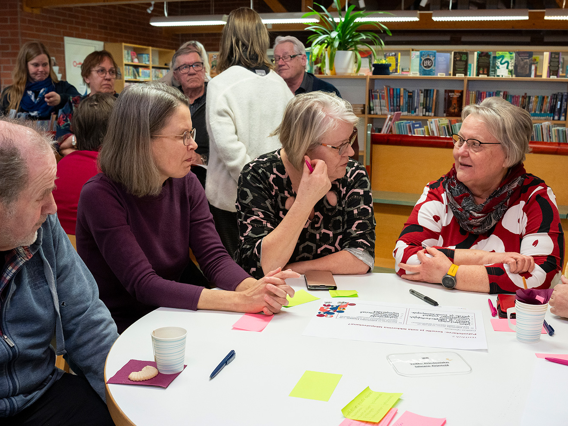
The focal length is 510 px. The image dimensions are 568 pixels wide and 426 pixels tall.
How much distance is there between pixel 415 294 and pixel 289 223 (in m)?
0.51

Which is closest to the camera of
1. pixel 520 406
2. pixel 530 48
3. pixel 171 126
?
pixel 520 406

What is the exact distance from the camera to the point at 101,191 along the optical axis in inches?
65.1

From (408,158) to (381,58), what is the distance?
6110 millimetres

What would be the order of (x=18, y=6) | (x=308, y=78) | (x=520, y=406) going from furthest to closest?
(x=18, y=6)
(x=308, y=78)
(x=520, y=406)

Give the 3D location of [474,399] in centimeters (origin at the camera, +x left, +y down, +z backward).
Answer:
(-38, 37, -100)

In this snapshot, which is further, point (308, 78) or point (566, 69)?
point (566, 69)

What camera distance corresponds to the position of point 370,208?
2.03 meters

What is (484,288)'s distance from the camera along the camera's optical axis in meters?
1.64

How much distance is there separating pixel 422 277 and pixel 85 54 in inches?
376

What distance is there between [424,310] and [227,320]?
57cm

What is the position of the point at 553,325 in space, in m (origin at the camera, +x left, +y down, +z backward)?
(-0.74, 0.31, -1.37)

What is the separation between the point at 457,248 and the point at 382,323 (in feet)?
2.21

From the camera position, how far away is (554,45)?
9.65 meters

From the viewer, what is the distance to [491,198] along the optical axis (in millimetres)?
1841

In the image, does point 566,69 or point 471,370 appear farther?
point 566,69

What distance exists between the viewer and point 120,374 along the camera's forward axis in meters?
1.11

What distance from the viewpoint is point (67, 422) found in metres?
1.33

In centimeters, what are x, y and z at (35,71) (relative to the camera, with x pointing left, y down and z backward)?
(208, -118, -436)

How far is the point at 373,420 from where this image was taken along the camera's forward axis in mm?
925

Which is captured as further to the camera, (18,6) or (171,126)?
(18,6)

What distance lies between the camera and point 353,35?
5.12 m

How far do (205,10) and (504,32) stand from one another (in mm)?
6612
